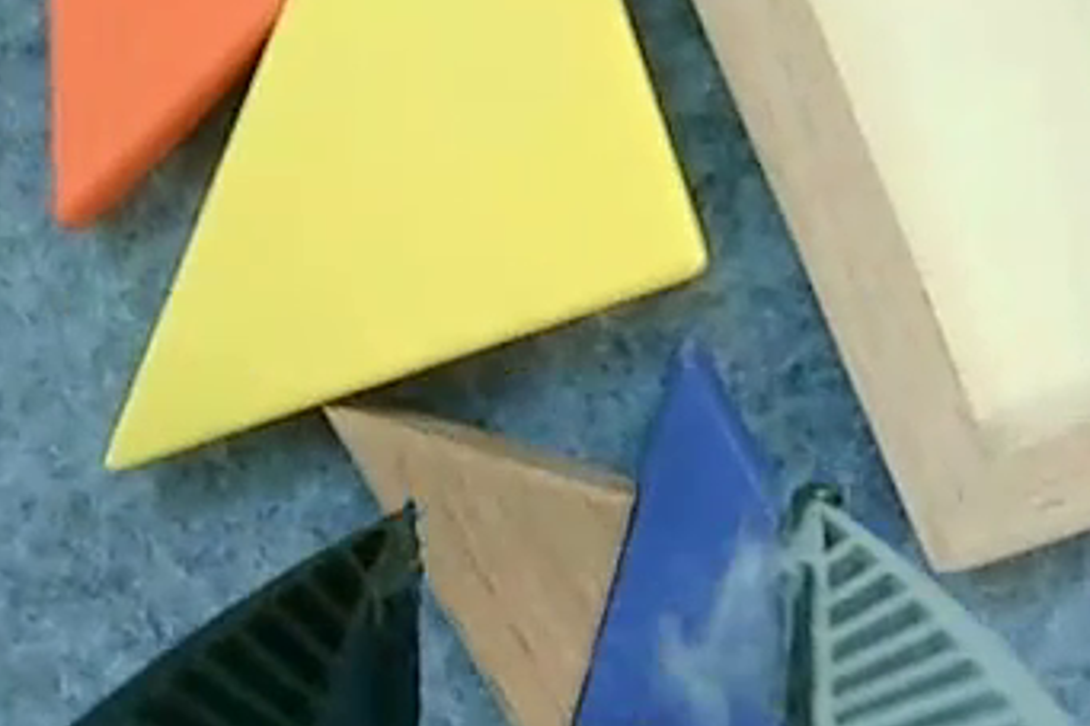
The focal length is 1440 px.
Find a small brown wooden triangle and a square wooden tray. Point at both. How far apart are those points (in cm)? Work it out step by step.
Small brown wooden triangle: at (500, 567), depth ≈ 15.2 cm
Square wooden tray: at (781, 30), depth ≈ 13.9 cm
Offset in the image plane ≈ 6.0 cm
Depth offset = 15.2 - 13.9 = 1.3 cm
Distance = √(offset in the image plane² + depth offset²) = √(6.0² + 1.3²) = 6.1 cm
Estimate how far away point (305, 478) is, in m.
0.163
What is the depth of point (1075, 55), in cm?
13.8
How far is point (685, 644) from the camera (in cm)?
15.0
